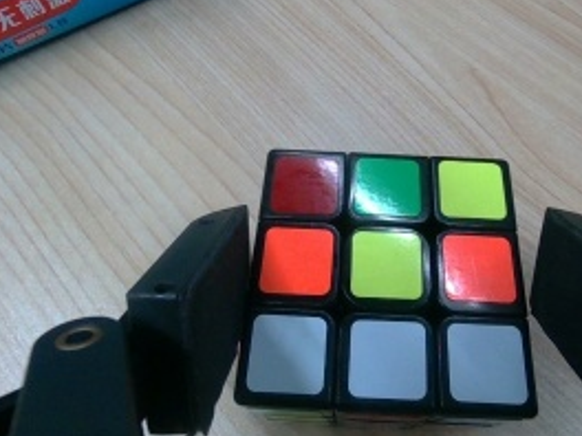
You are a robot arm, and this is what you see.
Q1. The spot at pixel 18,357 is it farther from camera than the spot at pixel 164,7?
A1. no

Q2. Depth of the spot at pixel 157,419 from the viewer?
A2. around 68 millimetres

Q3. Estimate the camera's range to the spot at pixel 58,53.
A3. around 209 millimetres

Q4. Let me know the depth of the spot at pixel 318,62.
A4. around 197 millimetres

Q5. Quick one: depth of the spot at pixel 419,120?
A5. around 180 millimetres

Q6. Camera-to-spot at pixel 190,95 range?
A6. around 194 millimetres

